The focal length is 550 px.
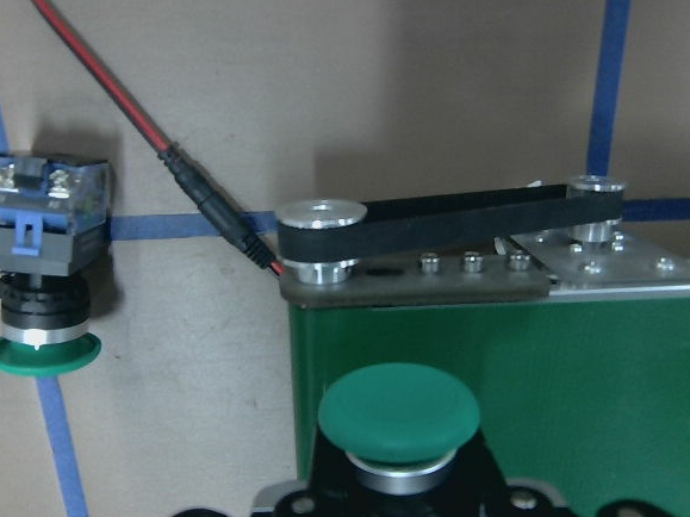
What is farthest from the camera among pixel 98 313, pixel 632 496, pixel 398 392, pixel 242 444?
pixel 242 444

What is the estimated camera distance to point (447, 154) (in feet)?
0.738

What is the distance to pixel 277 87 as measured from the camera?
212 millimetres

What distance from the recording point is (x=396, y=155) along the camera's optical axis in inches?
8.80

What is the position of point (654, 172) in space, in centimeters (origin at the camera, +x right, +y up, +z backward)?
(13.2, 3.7, -23.4)

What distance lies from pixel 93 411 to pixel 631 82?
0.890ft

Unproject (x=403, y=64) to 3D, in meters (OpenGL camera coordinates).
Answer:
(0.022, 0.075, -0.212)

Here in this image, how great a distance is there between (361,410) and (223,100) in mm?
132

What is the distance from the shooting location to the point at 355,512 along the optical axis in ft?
0.414

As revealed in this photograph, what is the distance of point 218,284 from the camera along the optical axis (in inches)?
9.32

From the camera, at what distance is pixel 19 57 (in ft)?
0.665

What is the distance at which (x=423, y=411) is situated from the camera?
14.0cm

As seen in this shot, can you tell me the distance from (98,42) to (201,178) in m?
0.060

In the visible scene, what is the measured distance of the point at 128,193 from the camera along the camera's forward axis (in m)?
0.222

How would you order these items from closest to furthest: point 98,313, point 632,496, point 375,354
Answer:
1. point 375,354
2. point 632,496
3. point 98,313

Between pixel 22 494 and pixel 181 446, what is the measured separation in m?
0.081

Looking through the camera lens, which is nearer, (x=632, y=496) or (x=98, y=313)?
(x=632, y=496)

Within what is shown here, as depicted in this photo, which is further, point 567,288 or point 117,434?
point 117,434

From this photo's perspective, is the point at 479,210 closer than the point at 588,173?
Yes

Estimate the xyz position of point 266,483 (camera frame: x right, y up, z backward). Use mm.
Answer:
(-39, -111, -273)

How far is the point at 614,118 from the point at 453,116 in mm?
67

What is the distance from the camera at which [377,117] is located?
218 mm

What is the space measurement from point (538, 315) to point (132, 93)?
166mm
